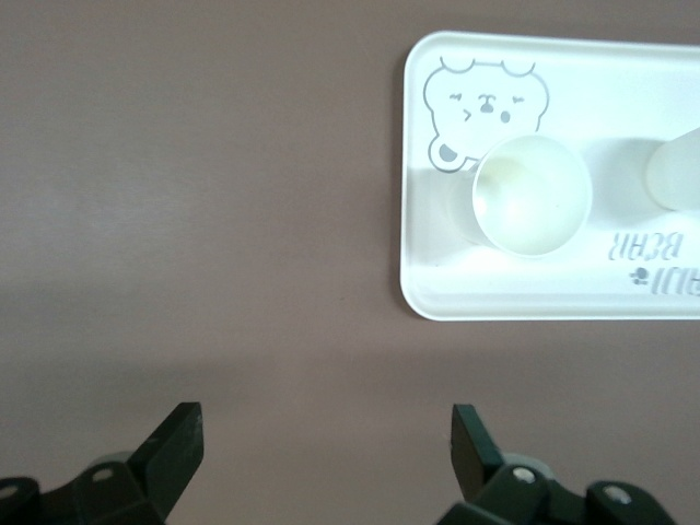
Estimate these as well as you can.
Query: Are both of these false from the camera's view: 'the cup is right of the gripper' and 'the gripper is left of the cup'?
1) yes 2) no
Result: 2
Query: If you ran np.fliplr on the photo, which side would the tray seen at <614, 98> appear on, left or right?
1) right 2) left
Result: 2
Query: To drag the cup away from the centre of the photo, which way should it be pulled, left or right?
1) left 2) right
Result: 2
